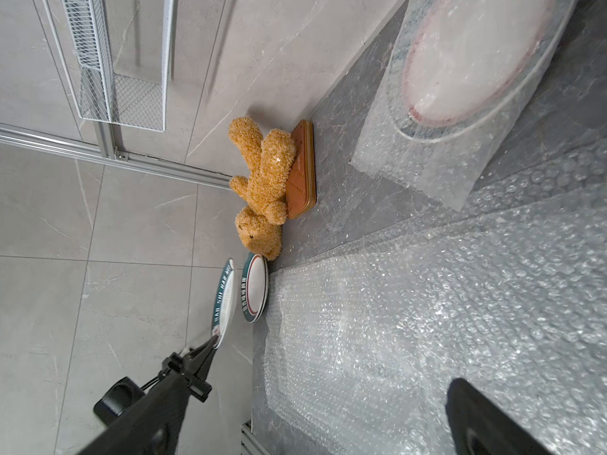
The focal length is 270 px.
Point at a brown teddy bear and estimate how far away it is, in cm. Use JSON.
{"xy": [268, 153], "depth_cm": 53.8}
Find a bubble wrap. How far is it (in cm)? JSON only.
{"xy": [551, 299], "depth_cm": 21.5}
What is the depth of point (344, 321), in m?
0.433
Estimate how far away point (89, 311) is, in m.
0.673
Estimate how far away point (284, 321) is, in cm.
62.0
